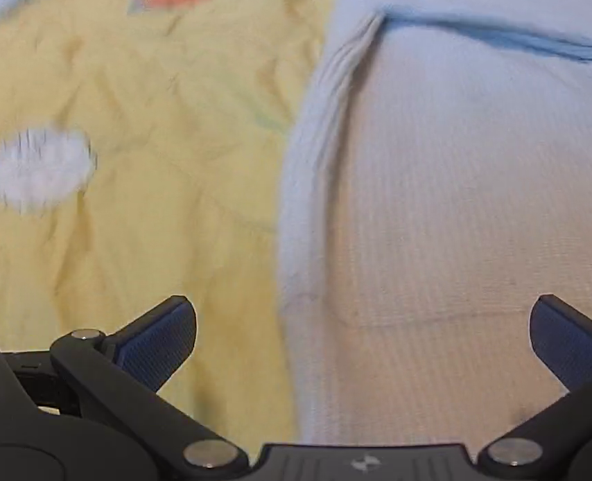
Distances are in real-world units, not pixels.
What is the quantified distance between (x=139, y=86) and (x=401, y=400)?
0.239 metres

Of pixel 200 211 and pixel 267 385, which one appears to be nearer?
pixel 267 385

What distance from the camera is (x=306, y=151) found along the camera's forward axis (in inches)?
8.92

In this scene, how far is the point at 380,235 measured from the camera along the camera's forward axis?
0.223 m

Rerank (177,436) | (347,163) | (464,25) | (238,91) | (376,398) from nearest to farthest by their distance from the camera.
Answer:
1. (177,436)
2. (376,398)
3. (347,163)
4. (238,91)
5. (464,25)

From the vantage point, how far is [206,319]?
0.199 meters

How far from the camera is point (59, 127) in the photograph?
273 mm

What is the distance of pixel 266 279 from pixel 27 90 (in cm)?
21.5

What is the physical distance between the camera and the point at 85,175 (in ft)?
0.821

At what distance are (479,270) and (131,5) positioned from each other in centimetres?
35.0

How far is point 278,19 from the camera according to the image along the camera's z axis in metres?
0.366

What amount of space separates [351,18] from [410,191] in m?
0.158

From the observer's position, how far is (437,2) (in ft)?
1.176

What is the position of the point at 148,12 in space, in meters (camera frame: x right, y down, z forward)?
(-0.125, -0.179, 0.380)

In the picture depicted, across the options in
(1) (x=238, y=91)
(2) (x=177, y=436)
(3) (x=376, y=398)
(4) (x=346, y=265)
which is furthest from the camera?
(1) (x=238, y=91)

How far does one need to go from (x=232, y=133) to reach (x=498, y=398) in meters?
0.189

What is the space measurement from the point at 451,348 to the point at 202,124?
17.9 centimetres

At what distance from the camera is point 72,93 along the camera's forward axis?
29.5 cm

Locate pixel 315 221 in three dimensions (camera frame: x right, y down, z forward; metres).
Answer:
(0.008, -0.007, 0.200)

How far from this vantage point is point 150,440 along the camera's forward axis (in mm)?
68

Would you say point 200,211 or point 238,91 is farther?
point 238,91

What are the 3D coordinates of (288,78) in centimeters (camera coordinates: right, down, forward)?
(-0.6, -10.0, 31.4)

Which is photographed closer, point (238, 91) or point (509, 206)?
point (509, 206)
